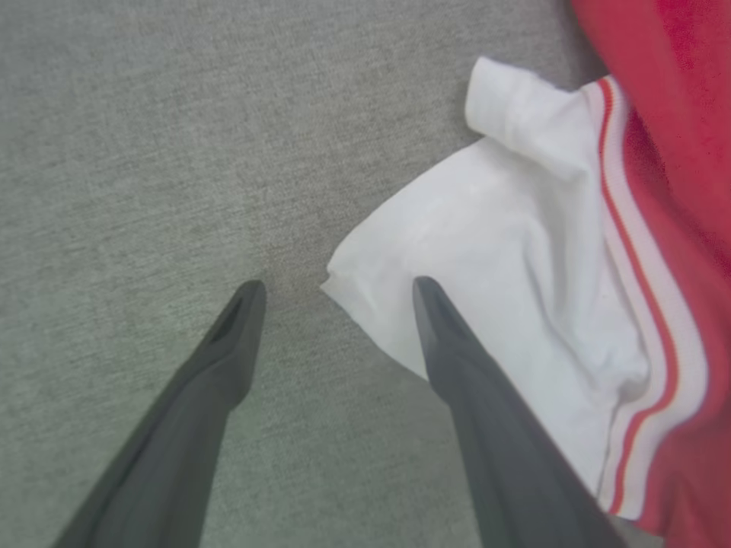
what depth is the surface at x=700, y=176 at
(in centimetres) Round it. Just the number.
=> 11
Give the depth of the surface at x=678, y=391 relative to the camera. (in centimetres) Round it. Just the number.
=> 12
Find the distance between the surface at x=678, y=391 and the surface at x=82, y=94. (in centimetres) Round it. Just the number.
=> 21
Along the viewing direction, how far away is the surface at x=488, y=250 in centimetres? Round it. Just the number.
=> 12
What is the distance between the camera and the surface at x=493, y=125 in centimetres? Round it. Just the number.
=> 12
